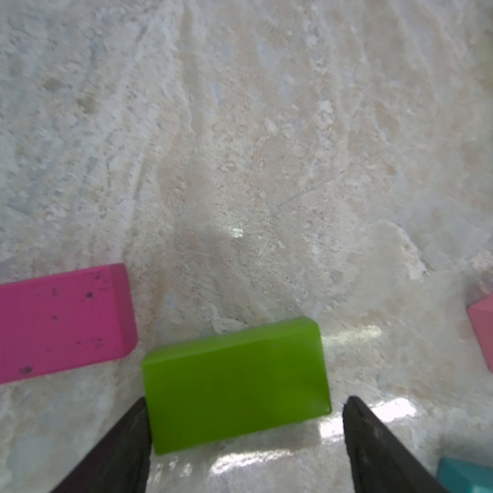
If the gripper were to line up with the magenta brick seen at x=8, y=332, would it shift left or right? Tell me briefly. I'm going with left.
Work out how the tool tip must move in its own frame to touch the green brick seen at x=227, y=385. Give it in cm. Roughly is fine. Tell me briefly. It's 1 cm left, 1 cm up and 0 cm back.
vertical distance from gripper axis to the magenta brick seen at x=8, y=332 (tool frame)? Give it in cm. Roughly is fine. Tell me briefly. Around 3 cm up, I think.
